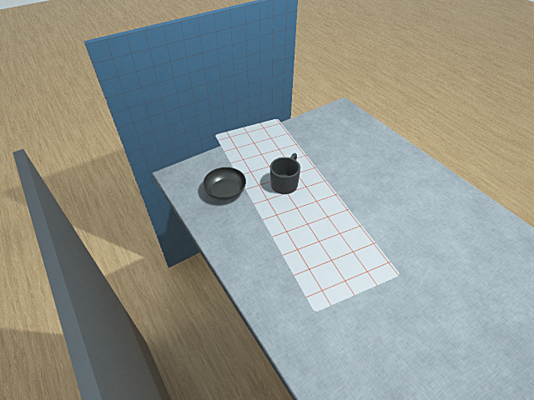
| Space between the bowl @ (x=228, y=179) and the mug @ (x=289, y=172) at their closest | 60mm |
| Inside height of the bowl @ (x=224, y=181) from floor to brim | 25mm |
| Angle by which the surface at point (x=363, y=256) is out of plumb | 90 deg |
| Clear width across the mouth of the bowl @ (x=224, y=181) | 101mm |
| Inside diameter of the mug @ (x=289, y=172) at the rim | 65mm |
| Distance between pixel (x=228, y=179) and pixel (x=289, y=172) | 156mm |
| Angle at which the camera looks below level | 48 deg |
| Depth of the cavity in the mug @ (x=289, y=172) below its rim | 53mm |
